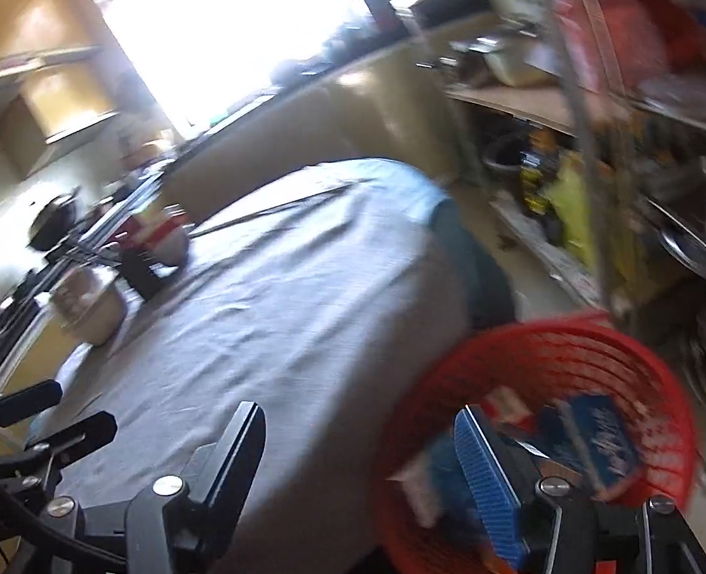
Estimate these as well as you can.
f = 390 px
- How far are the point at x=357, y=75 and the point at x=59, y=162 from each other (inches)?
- 66.4 in.
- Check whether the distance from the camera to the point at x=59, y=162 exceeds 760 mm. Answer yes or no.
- Yes.
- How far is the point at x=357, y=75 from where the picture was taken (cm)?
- 149.3 cm.
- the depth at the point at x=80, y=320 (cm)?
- 64.2 cm.
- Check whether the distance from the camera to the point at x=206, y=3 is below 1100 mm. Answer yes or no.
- No.
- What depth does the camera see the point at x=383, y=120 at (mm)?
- 1592 mm.
